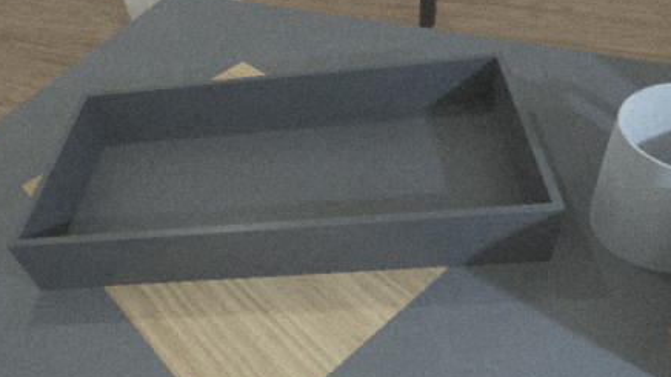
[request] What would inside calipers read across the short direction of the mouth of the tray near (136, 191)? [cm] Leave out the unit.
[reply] 16
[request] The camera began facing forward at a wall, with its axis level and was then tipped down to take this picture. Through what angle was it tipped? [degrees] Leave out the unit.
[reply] 44
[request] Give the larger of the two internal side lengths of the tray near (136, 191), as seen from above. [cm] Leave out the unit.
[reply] 33
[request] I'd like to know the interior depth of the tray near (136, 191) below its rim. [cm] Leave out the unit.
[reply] 4
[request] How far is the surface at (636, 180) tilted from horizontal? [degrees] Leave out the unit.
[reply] 89
